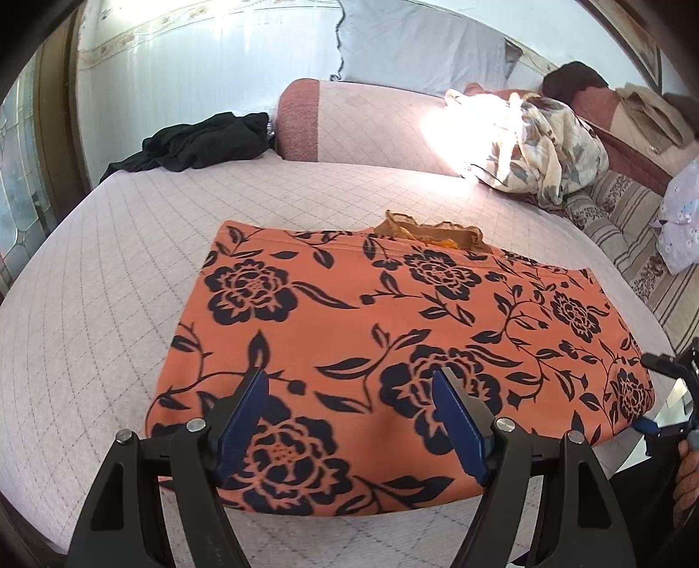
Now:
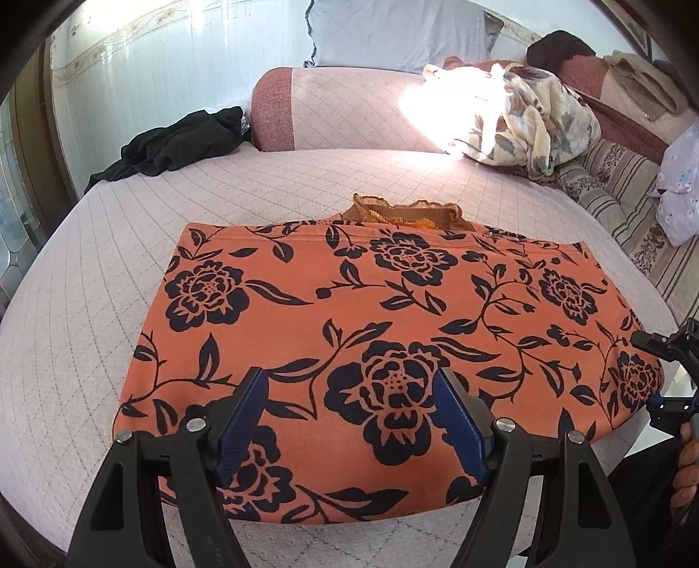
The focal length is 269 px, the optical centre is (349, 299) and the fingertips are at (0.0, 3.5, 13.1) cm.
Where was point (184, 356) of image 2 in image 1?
[232, 349]
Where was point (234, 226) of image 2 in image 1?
[272, 229]
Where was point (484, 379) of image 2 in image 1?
[511, 381]
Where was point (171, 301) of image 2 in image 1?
[213, 295]
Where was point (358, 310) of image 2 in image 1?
[400, 317]
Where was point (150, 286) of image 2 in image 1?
[181, 279]
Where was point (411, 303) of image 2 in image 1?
[445, 314]
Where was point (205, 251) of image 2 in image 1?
[244, 249]
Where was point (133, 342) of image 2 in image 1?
[165, 333]
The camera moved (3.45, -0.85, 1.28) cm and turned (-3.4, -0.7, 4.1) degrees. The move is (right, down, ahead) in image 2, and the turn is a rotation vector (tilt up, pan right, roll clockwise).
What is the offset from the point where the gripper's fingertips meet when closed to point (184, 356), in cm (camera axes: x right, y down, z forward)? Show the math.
Same point in image 1: (232, 349)
Lens distortion: too large to triangulate
Depth ≈ 14.2 cm
Right of the camera ≈ -10.3 cm
Down from the camera ≈ 3.5 cm
From the fingertips = (right, down, depth) − fingertips = (-10.3, 3.5, 14.2) − (0.0, 3.5, 13.1) = (-10.3, 0.0, 1.1) cm
Would closing now pinch that exact spot? no
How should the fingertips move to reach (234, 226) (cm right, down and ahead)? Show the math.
Same point in image 1: (272, 229)
Lens distortion: too large to triangulate
Depth ≈ 24.1 cm
Right of the camera ≈ -11.3 cm
Down from the camera ≈ -7.2 cm
From the fingertips = (right, down, depth) − fingertips = (-11.3, -7.2, 24.1) − (0.0, 3.5, 13.1) = (-11.3, -10.7, 11.0) cm
Would closing now pinch that exact spot? no
